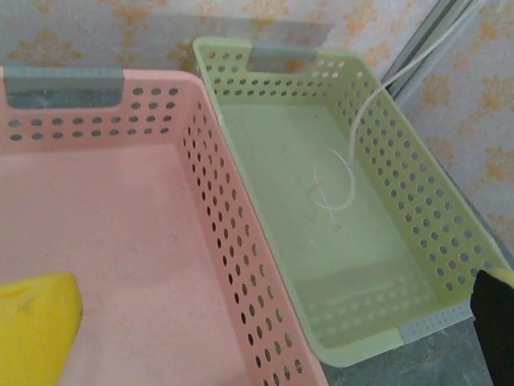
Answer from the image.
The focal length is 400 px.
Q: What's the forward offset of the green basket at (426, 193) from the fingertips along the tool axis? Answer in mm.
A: ~266 millimeters
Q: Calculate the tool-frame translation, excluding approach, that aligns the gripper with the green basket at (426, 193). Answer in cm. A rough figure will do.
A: right: 15 centimeters / down: 14 centimeters
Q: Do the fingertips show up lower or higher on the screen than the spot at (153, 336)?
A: higher
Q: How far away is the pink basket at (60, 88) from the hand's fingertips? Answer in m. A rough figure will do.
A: ~0.26 meters
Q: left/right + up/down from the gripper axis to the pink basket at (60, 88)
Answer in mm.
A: left: 159 millimeters / down: 20 millimeters
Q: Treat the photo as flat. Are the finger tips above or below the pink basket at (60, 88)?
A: below
